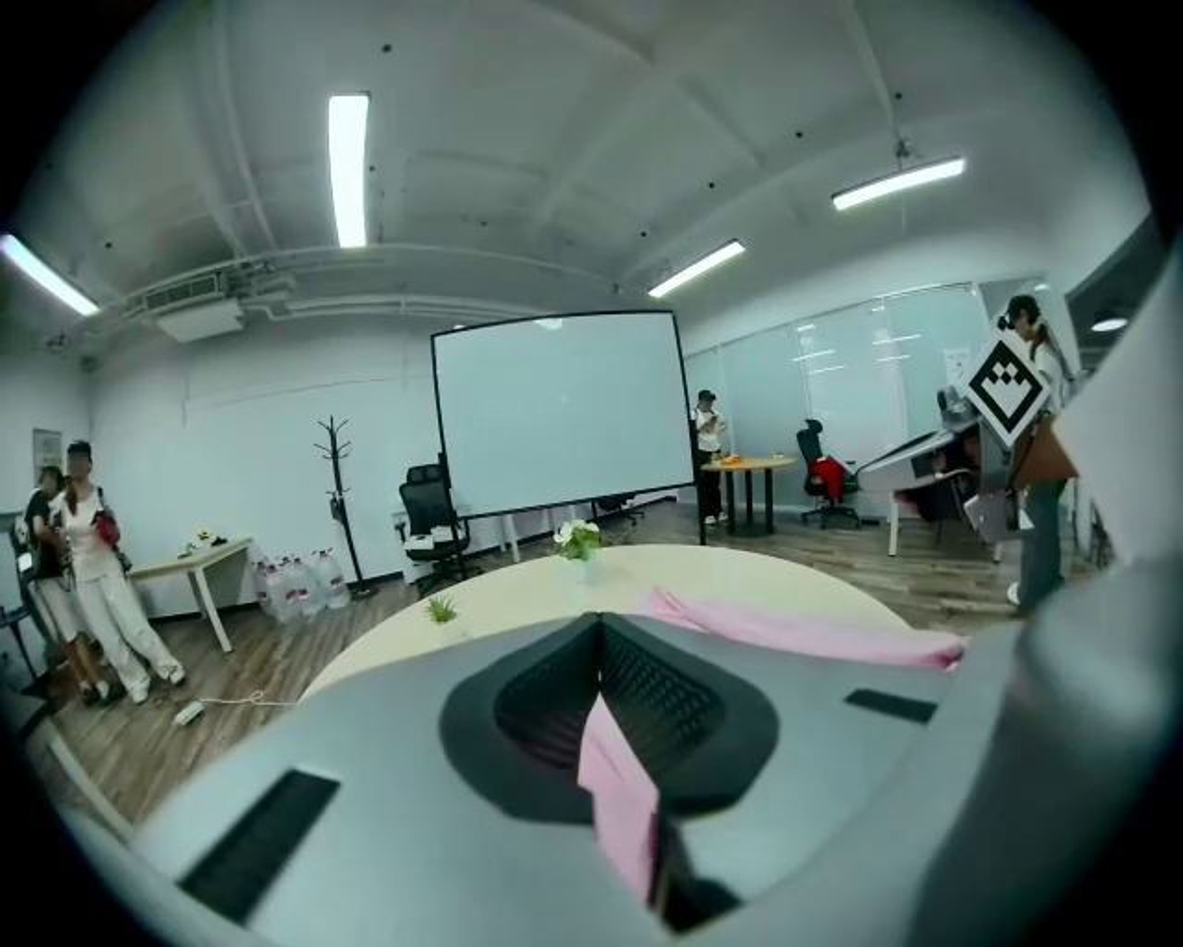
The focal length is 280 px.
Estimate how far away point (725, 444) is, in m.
3.596
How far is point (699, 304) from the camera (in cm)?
346.2
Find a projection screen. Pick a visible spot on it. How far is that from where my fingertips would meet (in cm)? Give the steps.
Where the fingertips would meet: pixel (610, 611), depth ≈ 11.0 cm
Projection screen: pixel (553, 409), depth ≈ 123.8 cm
Forward = object depth − fingertip depth = 123.8 − 11.0 = 112.8 cm
Right of the fingertips ≈ -18.1 cm
Down from the fingertips ≈ -39.4 cm
Total distance = √(forward² + right² + down²) = √(112.8² + (-18.1)² + (-39.4)²) = 120.8 cm
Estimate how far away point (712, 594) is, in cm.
51.1
